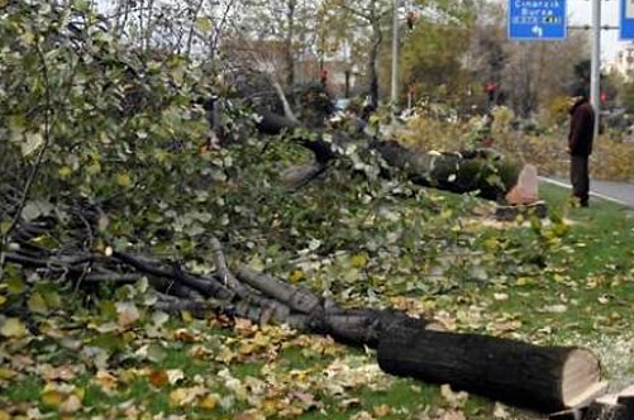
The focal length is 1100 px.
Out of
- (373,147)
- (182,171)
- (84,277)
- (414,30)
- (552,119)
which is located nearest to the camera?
(84,277)

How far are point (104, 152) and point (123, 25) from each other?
7.76 ft

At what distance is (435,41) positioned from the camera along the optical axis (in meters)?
39.4

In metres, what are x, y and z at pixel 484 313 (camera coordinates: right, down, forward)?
(1.13, 0.69, 7.38)

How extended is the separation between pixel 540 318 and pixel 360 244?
1.40 meters

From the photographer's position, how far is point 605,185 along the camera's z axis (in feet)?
64.7

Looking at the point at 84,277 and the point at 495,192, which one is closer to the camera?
the point at 84,277

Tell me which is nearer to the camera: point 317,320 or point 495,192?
point 317,320

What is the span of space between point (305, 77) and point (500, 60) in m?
31.7

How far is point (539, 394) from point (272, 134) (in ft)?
17.5

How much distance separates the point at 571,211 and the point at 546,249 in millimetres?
4946

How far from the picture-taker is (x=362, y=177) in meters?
8.82

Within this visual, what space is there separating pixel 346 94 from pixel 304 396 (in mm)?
27422

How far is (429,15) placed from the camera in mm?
38032

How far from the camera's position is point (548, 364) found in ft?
16.2

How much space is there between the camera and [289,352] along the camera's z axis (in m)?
6.01

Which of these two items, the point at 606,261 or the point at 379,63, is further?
the point at 379,63

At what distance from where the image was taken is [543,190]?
16337 mm

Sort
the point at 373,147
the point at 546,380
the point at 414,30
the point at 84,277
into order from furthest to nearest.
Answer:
the point at 414,30 > the point at 373,147 > the point at 84,277 > the point at 546,380

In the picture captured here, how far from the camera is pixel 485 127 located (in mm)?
10363

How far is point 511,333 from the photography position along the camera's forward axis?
6.81 metres

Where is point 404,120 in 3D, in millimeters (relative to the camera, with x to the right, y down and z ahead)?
(695, -710, 8742)

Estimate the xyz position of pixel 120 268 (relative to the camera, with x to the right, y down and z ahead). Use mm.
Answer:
(-1138, 342, 6412)
